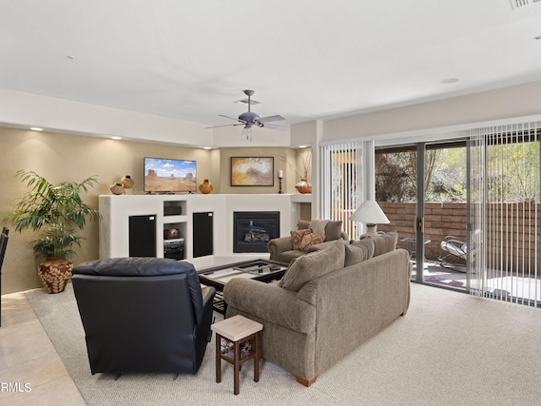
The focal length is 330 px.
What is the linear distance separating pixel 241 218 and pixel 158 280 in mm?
4483

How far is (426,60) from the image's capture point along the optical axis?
3331 millimetres

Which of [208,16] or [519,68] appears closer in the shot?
[208,16]

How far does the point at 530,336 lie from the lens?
10.4 ft

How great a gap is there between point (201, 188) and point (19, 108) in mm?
3039

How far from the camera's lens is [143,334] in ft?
7.27

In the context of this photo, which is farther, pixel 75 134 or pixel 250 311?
pixel 75 134

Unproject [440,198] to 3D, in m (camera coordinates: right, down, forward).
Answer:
(2.51, -0.07, 4.83)

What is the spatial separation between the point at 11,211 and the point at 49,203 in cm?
53

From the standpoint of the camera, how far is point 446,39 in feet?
9.45

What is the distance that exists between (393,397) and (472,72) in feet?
11.3

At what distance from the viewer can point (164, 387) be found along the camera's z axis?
2.30m

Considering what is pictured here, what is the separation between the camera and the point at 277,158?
6.67 metres

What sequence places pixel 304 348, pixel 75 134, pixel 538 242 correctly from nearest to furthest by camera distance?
pixel 304 348, pixel 538 242, pixel 75 134

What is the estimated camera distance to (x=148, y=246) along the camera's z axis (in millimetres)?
5483

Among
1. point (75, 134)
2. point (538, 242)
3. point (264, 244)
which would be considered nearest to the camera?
point (538, 242)

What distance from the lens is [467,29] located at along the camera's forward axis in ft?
8.90

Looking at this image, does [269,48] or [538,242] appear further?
[538,242]

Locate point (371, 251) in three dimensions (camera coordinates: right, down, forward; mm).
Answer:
(950, 457, 3082)

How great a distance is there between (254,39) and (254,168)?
387 cm

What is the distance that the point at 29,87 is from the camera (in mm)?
4187

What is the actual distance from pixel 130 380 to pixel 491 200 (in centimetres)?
448

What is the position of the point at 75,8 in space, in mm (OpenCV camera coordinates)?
(-1421, -1421, 2361)
